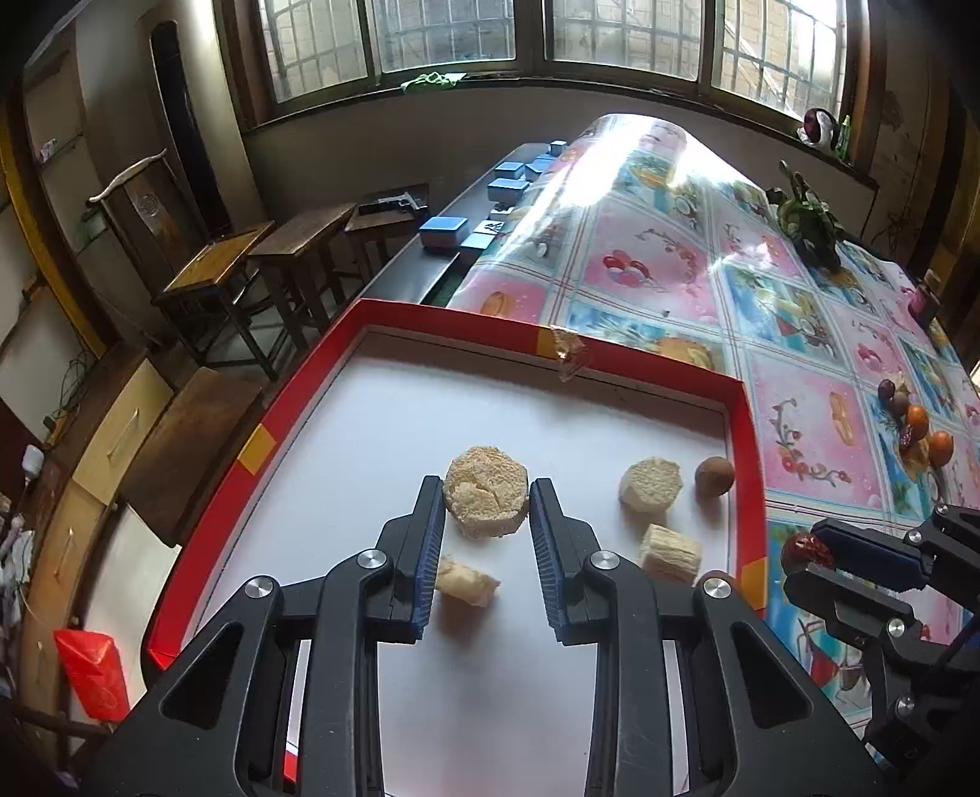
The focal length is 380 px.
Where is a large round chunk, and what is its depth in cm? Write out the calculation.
Position in the image: (486, 500)
Edge pixels: (485, 446), (485, 537)
Apparent size = 537 − 446 = 91 px
Actual size ≈ 2.9 cm
Depth = focal length × actual size / apparent size = 380 × 2.9 / 91 = 12.1 cm
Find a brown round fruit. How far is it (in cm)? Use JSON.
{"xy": [714, 476], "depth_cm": 16.6}
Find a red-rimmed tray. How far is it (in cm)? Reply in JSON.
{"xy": [745, 430], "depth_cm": 17.8}
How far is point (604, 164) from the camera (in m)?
0.363
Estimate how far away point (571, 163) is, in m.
0.369
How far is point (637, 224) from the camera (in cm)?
32.3
